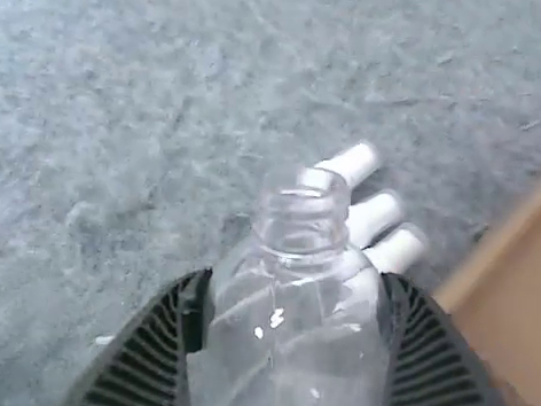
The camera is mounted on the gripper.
(1) Between point column 506, row 188 and point column 188, row 322, which is nearer the lens?
A: point column 506, row 188 B: point column 188, row 322
Solution: B: point column 188, row 322
(2) Where along the depth axis is point column 260, row 43, counting from the camera?
A: 29.0 cm B: 44.1 cm C: 12.6 cm D: 19.1 cm
Solution: A: 29.0 cm
(3) Point column 39, row 264 is how far from the camera?
A: 13.9 cm B: 23.7 cm
Solution: B: 23.7 cm
(4) Please tell me the depth of point column 295, row 101 as seen from the camera.
A: 16.5 cm B: 27.6 cm
Solution: B: 27.6 cm
